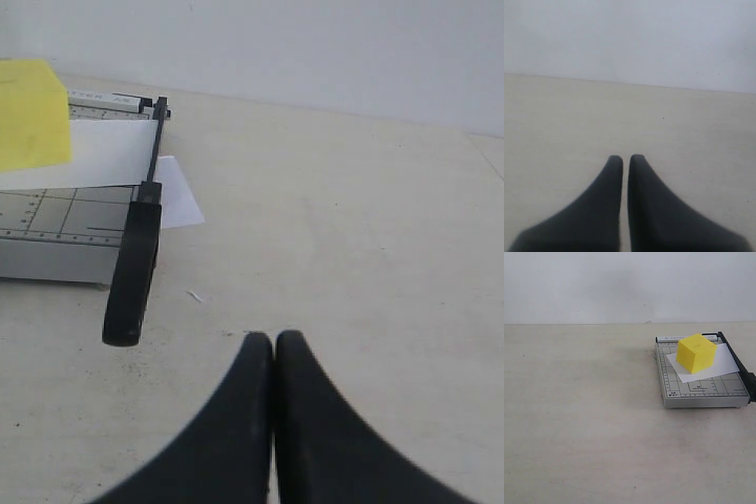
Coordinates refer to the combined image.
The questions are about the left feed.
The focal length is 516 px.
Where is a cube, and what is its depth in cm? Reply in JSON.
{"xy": [15, 115], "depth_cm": 37.2}
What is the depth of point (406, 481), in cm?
6.3
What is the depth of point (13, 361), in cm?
30.6
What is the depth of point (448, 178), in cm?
59.8
